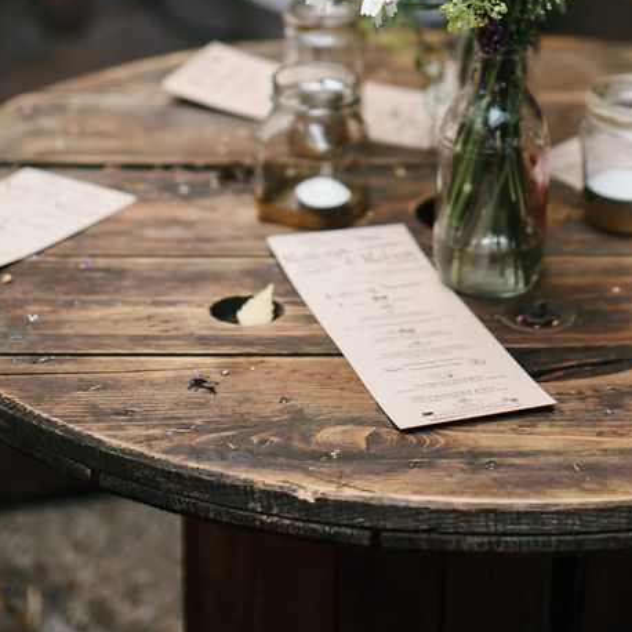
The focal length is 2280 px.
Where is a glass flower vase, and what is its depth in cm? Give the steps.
Location: (491, 182)
Edges: (486, 295), (497, 53)
Span in the image = sqrt((497 - 486)^2 + (295 - 53)^2) = 242 px
Real span: about 14.5 cm
Distance = focal length * real span / span in the image = 2280 * 14.5 / 242 = 136.6 cm
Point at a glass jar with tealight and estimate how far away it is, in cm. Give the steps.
Location: (312, 149)
Edges: (309, 228), (318, 62)
Span in the image = sqrt((318 - 309)^2 + (228 - 62)^2) = 166 px
Real span: about 10.6 cm
Distance = focal length * real span / span in the image = 2280 * 10.6 / 166 = 145.6 cm
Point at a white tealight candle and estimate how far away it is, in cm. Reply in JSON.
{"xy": [627, 184], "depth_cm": 147.0}
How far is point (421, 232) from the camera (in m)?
1.45
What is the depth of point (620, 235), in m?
1.47
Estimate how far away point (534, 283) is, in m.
1.39
